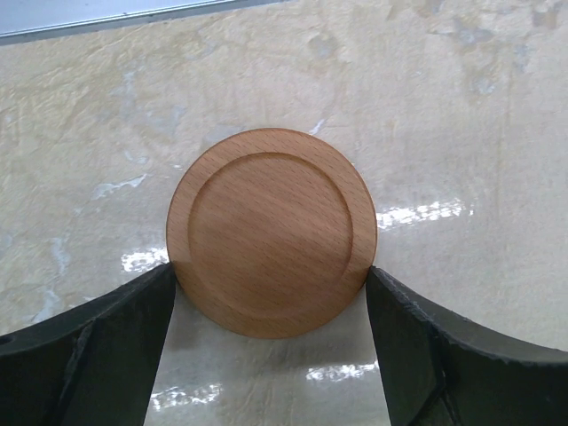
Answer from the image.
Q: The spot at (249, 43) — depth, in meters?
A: Maybe 0.156 m.
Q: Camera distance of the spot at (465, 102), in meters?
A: 0.159 m or so.
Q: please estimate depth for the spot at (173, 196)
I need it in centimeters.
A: About 14.4 cm.
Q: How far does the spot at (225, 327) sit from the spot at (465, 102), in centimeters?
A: Best guess: 14.8 cm.
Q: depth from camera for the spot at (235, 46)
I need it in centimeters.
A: Looks like 15.6 cm.
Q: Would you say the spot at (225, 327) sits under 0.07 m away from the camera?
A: No.
